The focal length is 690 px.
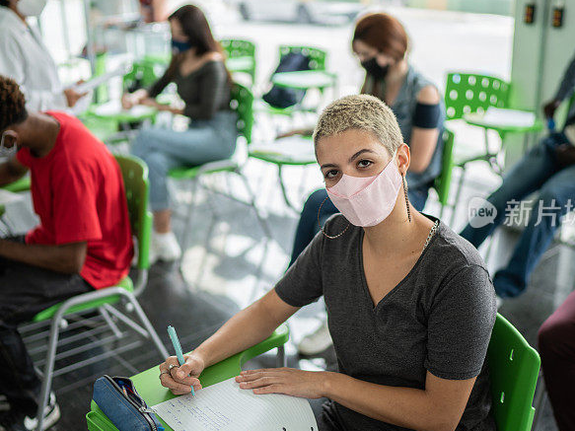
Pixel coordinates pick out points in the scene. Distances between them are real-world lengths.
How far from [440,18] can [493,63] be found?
2.18 ft

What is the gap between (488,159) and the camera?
3.89m

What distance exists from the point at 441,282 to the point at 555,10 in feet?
10.4

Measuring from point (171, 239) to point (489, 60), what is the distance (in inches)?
116

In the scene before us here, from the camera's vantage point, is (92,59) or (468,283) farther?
(92,59)

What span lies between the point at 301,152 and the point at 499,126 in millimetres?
1078

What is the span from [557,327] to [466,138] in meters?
3.16

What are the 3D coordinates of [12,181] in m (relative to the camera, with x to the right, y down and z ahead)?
(-1.16, -0.14, 2.92)

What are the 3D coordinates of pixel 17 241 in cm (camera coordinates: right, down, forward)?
(-104, 10, 269)

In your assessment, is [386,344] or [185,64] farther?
[185,64]

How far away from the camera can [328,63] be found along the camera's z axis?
5.37 metres

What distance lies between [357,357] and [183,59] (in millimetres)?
3008

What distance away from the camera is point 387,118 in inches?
57.5

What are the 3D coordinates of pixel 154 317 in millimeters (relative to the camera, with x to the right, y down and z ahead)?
(-632, 482, 3300)

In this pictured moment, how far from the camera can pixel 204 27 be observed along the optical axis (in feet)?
13.2

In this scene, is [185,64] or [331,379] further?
[185,64]

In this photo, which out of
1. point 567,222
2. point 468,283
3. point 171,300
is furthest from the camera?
point 567,222

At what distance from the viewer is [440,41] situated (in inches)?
213

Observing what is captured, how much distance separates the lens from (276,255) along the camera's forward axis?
395 cm

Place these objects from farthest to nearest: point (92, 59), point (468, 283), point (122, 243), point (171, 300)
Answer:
point (92, 59), point (171, 300), point (122, 243), point (468, 283)

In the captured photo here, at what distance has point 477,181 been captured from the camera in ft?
16.5

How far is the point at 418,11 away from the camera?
505 cm

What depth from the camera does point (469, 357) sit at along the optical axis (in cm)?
136
